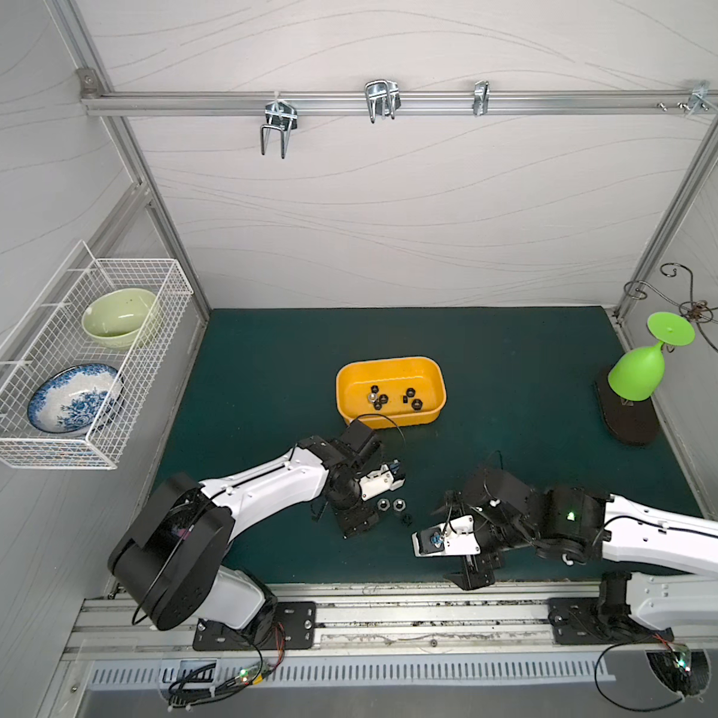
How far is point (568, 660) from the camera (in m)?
0.724
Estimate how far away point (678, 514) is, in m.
0.502
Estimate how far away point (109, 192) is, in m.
0.849
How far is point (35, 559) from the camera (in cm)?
67.3
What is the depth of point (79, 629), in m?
0.762
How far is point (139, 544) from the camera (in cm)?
45.1
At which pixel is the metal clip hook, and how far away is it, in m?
(384, 103), 0.773 m
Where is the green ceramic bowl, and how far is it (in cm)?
(113, 319), 73.2 cm
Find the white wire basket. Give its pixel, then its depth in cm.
(67, 386), 64.8 cm
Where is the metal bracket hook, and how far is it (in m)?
(699, 99), 0.780 m
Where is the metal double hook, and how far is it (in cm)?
(282, 114), 79.9 cm
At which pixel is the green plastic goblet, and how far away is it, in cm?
(636, 375), 80.1 cm
